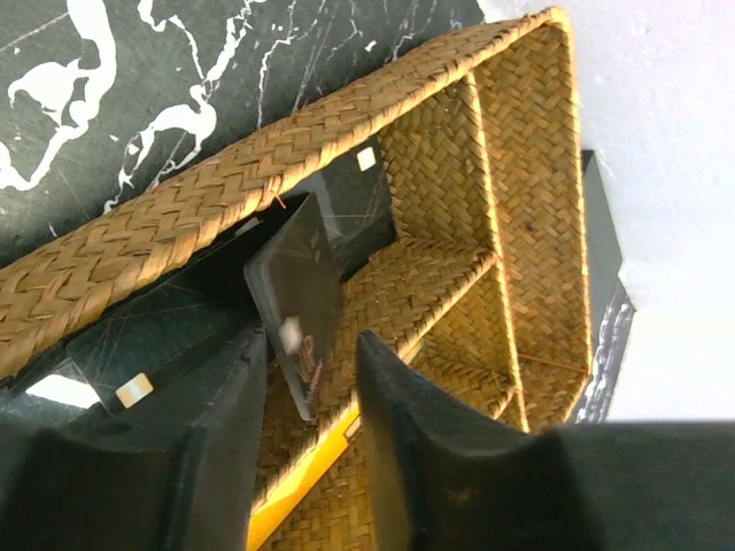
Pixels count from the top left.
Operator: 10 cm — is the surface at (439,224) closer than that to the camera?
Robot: nope
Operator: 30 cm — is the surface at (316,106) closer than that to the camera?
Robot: yep
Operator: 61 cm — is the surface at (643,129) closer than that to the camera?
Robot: yep
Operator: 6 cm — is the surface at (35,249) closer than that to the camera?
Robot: nope
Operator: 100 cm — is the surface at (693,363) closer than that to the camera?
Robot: yep
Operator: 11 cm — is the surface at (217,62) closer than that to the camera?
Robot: nope
